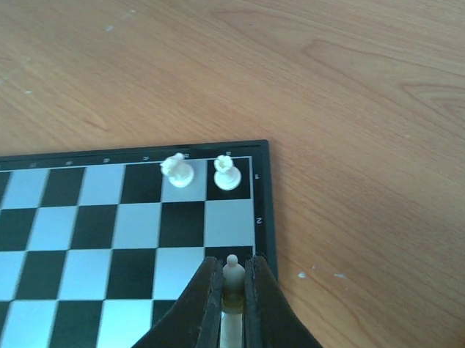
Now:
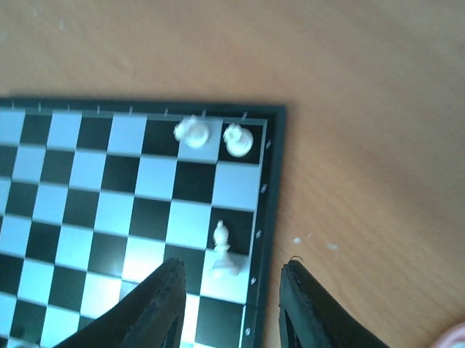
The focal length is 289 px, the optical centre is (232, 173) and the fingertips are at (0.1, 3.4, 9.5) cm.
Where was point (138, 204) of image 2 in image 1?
[116, 259]
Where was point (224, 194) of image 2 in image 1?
[217, 233]
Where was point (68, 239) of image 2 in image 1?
[21, 317]
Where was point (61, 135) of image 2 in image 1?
[22, 192]
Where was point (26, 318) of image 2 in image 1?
out of view
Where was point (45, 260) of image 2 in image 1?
out of view
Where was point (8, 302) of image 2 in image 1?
out of view
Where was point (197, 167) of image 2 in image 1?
[184, 208]
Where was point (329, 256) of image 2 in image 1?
[339, 288]
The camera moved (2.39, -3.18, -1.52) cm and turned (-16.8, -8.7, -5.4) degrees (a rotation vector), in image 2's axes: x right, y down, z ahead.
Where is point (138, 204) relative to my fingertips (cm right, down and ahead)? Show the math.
Same point in image 1: (116, 259)
Lens distortion: small
Corrected for the turn = (116, 259) rotated by (16.8, 8.7, 5.4) degrees = (165, 162)
Parallax in y = 162 - 204 = -42 px
Pixels from centre = 162 - 173 = -11 px
Depth = (focal length * move down - pixels from centre * move ahead) / parallax = (289 * (-3.18) - (-11) * (-1.52)) / (-42) = (-919.02 - 16.72) / (-42) = -935.74 / (-42) = 22.3 cm
Right of the camera = (x - centre x) * depth / focal length = (138 - 232) * 22.3 / 289 = -7.3 cm
Down from the camera = (y - centre y) * depth / focal length = (204 - 173) * 22.3 / 289 = 2.4 cm
Offset = (right, down, depth) - fingertips = (-7.3, 2.4, 22.3) - (0.1, 3.4, 9.5) = (-7.4, -1.0, 12.8) cm
Would closing now pinch that exact spot? no
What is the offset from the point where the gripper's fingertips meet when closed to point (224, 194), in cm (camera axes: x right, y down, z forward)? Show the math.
Same point in image 1: (217, 233)
Lens distortion: small
Corrected for the turn = (217, 233) rotated by (16.8, 8.7, 5.4) degrees = (260, 148)
Parallax in y = 148 - 194 = -46 px
Pixels from centre = 148 - 173 = -25 px
Depth = (focal length * move down - pixels from centre * move ahead) / parallax = (289 * (-3.18) - (-25) * (-1.52)) / (-46) = (-919.02 - 38) / (-46) = -957.02 / (-46) = 20.8 cm
Right of the camera = (x - centre x) * depth / focal length = (224 - 232) * 20.8 / 289 = -0.6 cm
Down from the camera = (y - centre y) * depth / focal length = (194 - 173) * 20.8 / 289 = 1.5 cm
Offset = (right, down, depth) - fingertips = (-0.6, 1.5, 20.8) - (0.1, 3.4, 9.5) = (-0.7, -1.9, 11.3) cm
Would closing now pinch that exact spot? no
